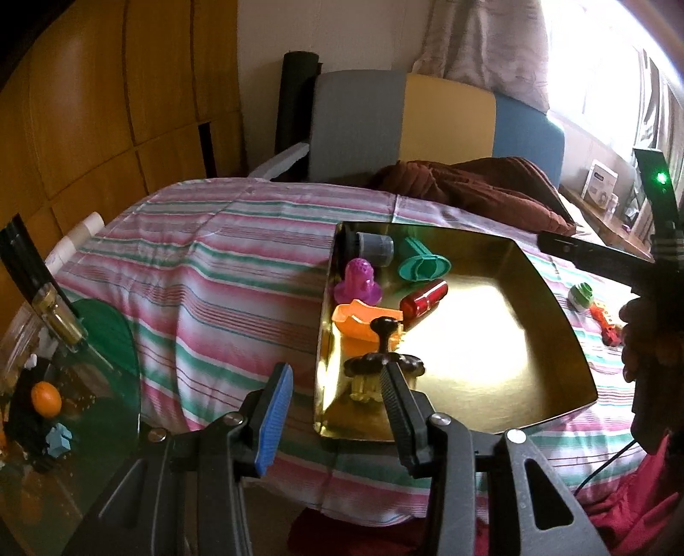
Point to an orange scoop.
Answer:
(364,319)

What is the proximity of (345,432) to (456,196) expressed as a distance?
53.0 centimetres

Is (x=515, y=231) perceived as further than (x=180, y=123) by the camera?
No

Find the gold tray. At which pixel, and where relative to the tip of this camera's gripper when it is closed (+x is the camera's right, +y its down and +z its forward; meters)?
[552, 342], offset (0.265, 0.019, 0.109)

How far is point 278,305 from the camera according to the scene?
1.021ft

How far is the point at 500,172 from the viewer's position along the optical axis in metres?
0.589

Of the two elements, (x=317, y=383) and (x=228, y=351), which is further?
(x=228, y=351)

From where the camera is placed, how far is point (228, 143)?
3.692ft

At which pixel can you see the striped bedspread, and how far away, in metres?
[205, 274], 0.354 metres

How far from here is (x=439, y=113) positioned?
78.3 centimetres

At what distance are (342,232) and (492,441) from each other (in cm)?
29.0

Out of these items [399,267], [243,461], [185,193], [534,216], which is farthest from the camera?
[185,193]

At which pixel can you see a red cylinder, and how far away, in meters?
(423, 300), 0.281 meters

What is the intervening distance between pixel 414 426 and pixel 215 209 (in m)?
0.573

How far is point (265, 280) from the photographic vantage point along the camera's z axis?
344 millimetres

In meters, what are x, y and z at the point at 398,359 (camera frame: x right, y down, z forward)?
(0.043, 0.042, 0.177)

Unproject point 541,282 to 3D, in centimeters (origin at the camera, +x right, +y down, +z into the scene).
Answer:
(26.9, -2.2, 26.8)

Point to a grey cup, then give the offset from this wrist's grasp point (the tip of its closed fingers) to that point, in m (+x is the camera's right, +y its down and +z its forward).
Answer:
[374,248], offset (0.048, -0.098, 0.192)

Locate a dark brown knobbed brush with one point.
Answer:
(383, 364)

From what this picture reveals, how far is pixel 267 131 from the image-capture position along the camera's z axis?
1.224 m

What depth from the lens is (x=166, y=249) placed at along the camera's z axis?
1.329ft

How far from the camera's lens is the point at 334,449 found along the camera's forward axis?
0.637ft

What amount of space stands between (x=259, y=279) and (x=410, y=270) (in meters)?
0.197
